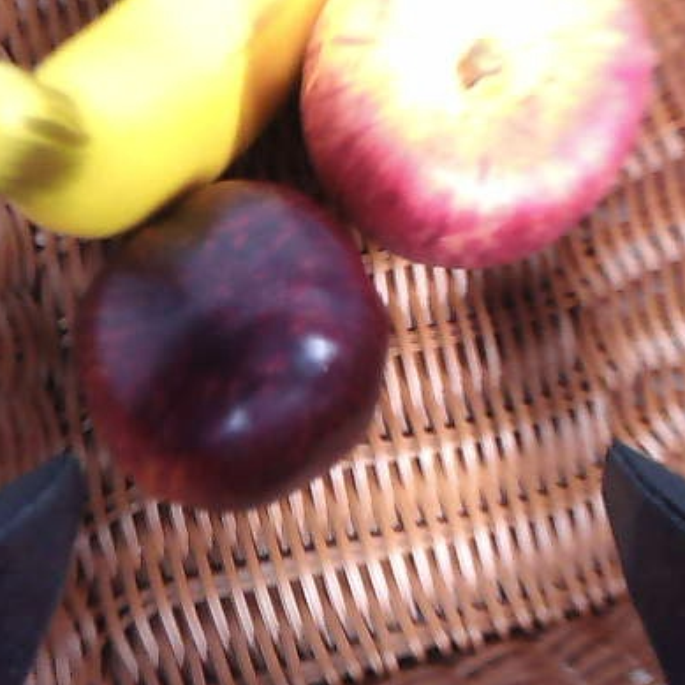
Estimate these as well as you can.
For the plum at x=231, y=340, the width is 2.2 inches.
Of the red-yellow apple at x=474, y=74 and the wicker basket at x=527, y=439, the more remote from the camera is the wicker basket.
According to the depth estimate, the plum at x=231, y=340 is 5.2 inches from the camera.
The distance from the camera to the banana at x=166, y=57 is 5.8 inches.
